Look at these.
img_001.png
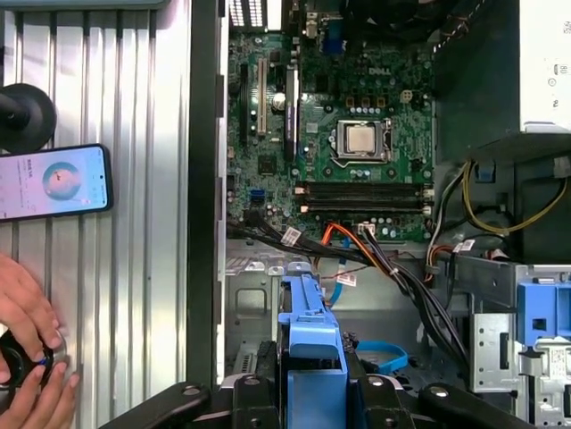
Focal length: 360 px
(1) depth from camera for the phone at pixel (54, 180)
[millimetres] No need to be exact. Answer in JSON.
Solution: {"answer_mm": 410}
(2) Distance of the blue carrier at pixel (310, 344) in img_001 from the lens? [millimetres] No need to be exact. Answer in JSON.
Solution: {"answer_mm": 121}
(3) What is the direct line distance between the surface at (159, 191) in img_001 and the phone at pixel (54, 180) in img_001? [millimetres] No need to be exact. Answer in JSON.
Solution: {"answer_mm": 120}
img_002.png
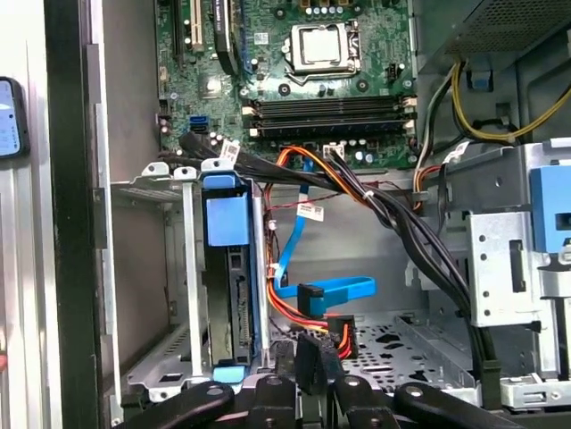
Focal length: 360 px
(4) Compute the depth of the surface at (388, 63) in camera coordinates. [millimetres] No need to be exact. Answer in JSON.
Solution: {"answer_mm": 337}
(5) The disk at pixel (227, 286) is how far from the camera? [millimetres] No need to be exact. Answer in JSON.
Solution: {"answer_mm": 197}
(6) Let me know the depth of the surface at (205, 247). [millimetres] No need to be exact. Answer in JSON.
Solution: {"answer_mm": 197}
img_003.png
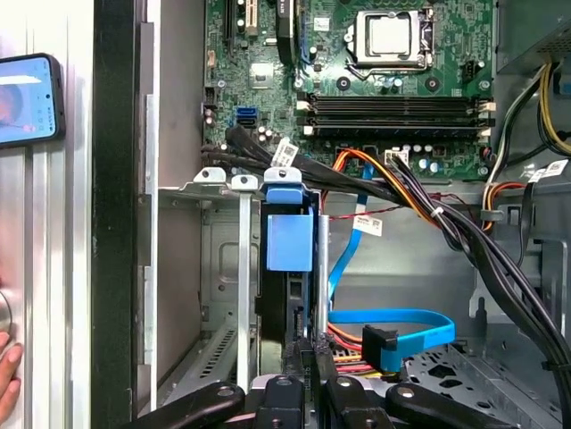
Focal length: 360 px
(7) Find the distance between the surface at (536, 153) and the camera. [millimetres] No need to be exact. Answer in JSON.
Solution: {"answer_mm": 300}
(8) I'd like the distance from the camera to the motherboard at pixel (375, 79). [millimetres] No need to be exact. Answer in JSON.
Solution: {"answer_mm": 298}
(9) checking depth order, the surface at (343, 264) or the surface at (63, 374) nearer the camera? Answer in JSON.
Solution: {"answer": "surface at (343, 264)"}
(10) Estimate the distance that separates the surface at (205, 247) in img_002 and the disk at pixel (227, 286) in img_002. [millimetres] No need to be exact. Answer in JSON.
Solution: {"answer_mm": 25}
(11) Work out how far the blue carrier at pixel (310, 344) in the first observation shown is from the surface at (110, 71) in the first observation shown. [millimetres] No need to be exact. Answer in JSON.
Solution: {"answer_mm": 437}
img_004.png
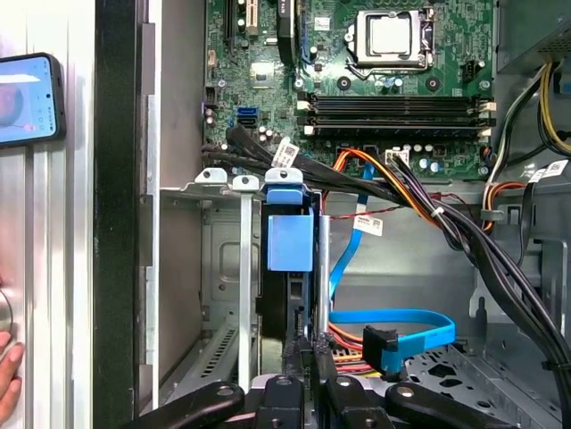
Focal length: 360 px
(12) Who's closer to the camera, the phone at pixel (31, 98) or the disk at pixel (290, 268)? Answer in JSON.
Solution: {"answer": "disk"}
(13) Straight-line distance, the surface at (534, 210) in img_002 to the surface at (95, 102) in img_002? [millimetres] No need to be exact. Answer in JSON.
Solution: {"answer_mm": 239}
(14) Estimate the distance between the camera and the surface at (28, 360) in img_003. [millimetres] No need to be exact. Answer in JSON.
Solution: {"answer_mm": 336}
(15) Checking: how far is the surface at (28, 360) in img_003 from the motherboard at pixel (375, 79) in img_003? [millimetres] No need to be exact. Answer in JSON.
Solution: {"answer_mm": 411}
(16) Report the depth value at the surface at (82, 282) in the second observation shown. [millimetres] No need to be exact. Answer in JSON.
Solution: {"answer_mm": 176}
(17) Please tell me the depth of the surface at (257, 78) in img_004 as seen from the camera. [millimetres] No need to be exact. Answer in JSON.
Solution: {"answer_mm": 302}
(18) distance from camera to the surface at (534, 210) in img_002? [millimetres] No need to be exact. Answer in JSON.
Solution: {"answer_mm": 188}
